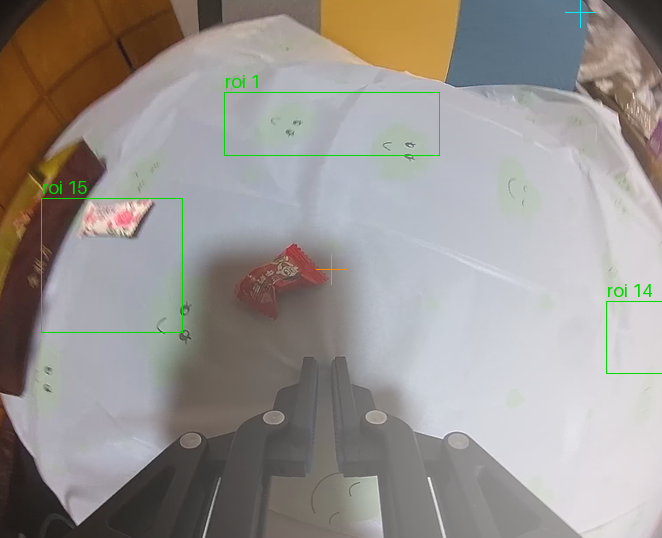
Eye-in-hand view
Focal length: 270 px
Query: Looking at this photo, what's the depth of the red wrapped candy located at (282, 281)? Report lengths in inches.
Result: 5.1
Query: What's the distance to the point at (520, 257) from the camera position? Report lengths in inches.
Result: 5.6
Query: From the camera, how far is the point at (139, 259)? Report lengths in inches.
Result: 5.9
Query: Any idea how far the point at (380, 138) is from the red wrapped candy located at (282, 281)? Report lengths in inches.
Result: 5.3
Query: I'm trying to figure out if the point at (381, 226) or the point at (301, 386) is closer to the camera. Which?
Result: point at (301, 386)
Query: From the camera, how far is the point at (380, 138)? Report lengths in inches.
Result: 7.4
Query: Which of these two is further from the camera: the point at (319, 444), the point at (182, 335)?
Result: point at (182, 335)
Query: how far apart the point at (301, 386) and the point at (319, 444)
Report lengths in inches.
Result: 1.7
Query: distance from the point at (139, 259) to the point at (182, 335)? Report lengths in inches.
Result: 2.7
